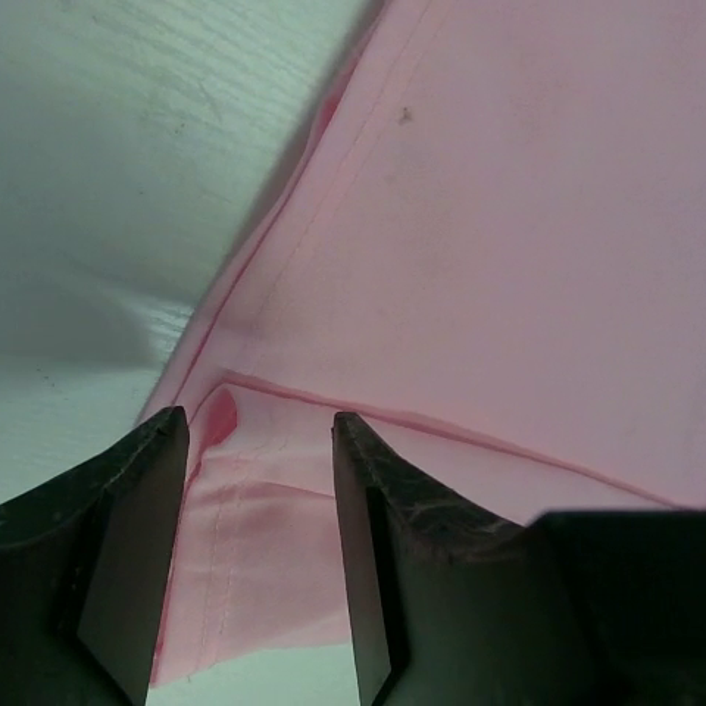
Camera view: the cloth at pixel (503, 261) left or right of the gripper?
Right.

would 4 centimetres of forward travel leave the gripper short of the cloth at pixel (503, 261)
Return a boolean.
True

